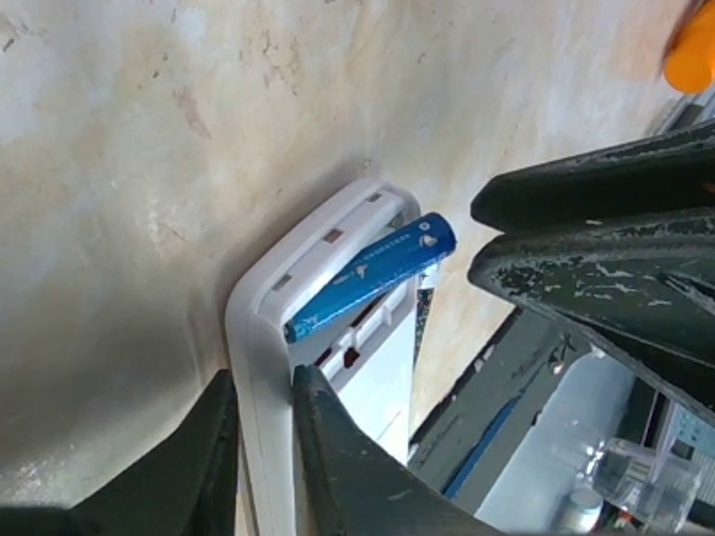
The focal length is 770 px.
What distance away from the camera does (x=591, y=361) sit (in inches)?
22.29

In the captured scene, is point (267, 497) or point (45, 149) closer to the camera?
point (45, 149)

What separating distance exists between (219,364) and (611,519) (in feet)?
2.68

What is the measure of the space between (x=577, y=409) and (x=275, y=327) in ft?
1.59

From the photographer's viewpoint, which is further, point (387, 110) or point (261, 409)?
point (387, 110)

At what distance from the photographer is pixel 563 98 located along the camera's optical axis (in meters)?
0.29

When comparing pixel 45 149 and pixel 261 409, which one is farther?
pixel 261 409

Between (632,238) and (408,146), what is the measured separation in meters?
0.07

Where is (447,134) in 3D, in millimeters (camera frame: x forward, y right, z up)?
(214, 24, 36)

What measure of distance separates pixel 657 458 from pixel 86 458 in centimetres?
83.3

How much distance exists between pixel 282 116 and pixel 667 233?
7.3 cm

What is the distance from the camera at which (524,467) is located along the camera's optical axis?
489 millimetres

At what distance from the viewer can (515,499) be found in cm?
50.5

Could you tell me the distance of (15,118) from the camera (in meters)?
0.09

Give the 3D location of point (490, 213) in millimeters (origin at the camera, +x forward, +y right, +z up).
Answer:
(173, 28, 12)

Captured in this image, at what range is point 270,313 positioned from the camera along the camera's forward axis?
14.1 cm

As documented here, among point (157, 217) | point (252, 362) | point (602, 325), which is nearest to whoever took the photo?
point (157, 217)

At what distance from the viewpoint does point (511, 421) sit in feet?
1.31

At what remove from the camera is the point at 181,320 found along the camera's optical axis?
13.8cm

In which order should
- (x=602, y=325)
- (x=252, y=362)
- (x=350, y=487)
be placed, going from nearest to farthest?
(x=350, y=487), (x=252, y=362), (x=602, y=325)

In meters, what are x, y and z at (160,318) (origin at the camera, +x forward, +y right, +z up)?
(0.132, -0.035, -0.009)

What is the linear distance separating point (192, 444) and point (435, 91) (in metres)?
0.12

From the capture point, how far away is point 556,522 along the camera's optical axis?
2.423ft
